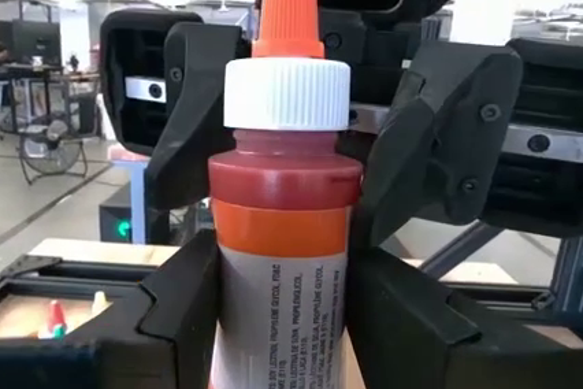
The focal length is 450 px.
Q: How far away is the red food coloring bottle at (285, 203) from the hand's fingertips?
A: 26 millimetres.
